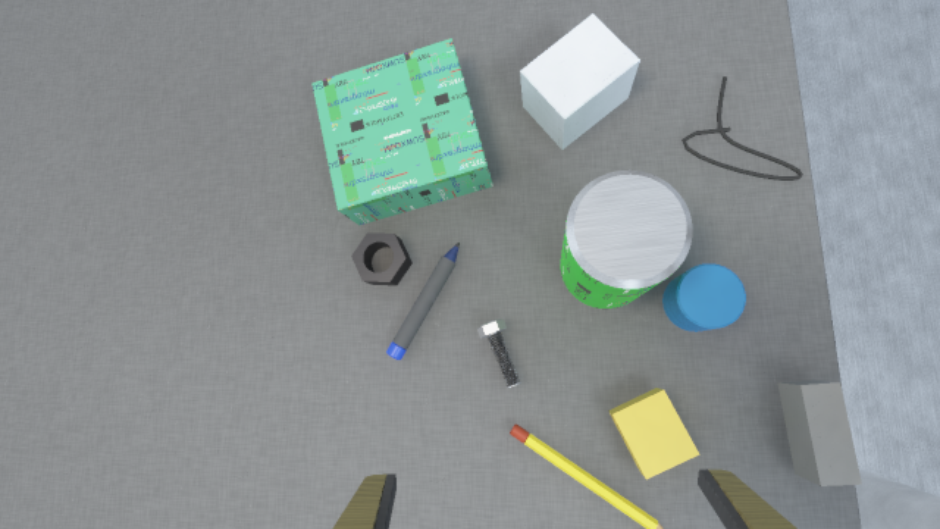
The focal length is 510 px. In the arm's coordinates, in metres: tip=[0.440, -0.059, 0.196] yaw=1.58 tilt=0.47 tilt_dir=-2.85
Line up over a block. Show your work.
Block: at (654, 432)
Where the gripper would land: (546, 395)
Gap right in the image ≈ 0.071 m
Gap up in the image ≈ -0.023 m
Image right, in the arm's axes = (cos(yaw), sin(yaw)) = (cos(1.58), sin(1.58)) = (-0.009, 1.000)
Image up, in the arm's axes = (-sin(yaw), cos(yaw)) = (-1.000, -0.009)
Move = gap right × image right + gap up × image up = 0.071 × (-0.009, 1.000) + (-0.023) × (-1.000, -0.009) = (0.022, 0.071) m
New position = tip + move = (0.440, -0.059) + (0.022, 0.071) = (0.462, 0.012) m
Distance to move = √(0.022² + 0.071²) = 0.074 m
Lined up before moving (within 0.02 m)? 0.074 ≥ 0.02, so no
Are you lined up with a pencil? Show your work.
Pencil: at (585, 478)
Where the gripper would land: (546, 395)
Gap right in the image ≈ 0.024 m
Gap up in the image ≈ -0.056 m
Image right, in the arm's axes = (cos(yaw), sin(yaw)) = (cos(1.58), sin(1.58)) = (-0.009, 1.000)
Image up, in the arm's axes = (-sin(yaw), cos(yaw)) = (-1.000, -0.009)
Move = gap right × image right + gap up × image up = 0.024 × (-0.009, 1.000) + (-0.056) × (-1.000, -0.009) = (0.056, 0.025) m
New position = tip + move = (0.440, -0.059) + (0.056, 0.025) = (0.496, -0.034) m
Distance to move = √(0.056² + 0.025²) = 0.061 m
Lined up (within 0.02 m)? 0.061 ≥ 0.02, so no
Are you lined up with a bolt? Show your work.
Bolt: at (500, 348)
Where the gripper would land: (546, 395)
Gap right in the image ≈ -0.032 m
Gap up in the image ≈ 0.034 m
Image right, in the arm's axes = (cos(yaw), sin(yaw)) = (cos(1.58), sin(1.58)) = (-0.009, 1.000)
Image up, in the arm's axes = (-sin(yaw), cos(yaw)) = (-1.000, -0.009)
Move = gap right × image right + gap up × image up = -0.032 × (-0.009, 1.000) + 0.034 × (-1.000, -0.009) = (-0.034, -0.032) m
New position = tip + move = (0.440, -0.059) + (-0.034, -0.032) = (0.406, -0.091) m
Distance to move = √((-0.034)² + (-0.032)²) = 0.047 m
Lined up (within 0.02 m)? 0.047 ≥ 0.02, so no
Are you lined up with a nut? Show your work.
Nut: at (369, 253)
Where the gripper would land: (546, 395)
Gap right in the image ≈ -0.135 m
Gap up in the image ≈ 0.112 m
Image right, in the arm's axes = (cos(yaw), sin(yaw)) = (cos(1.58), sin(1.58)) = (-0.009, 1.000)
Image up, in the arm's axes = (-sin(yaw), cos(yaw)) = (-1.000, -0.009)
Move = gap right × image right + gap up × image up = -0.135 × (-0.009, 1.000) + 0.112 × (-1.000, -0.009) = (-0.111, -0.136) m
New position = tip + move = (0.440, -0.059) + (-0.111, -0.136) = (0.329, -0.195) m
Distance to move = √((-0.111)² + (-0.136)²) = 0.176 m
Lined up (within 0.02 m)? 0.176 ≥ 0.02, so no
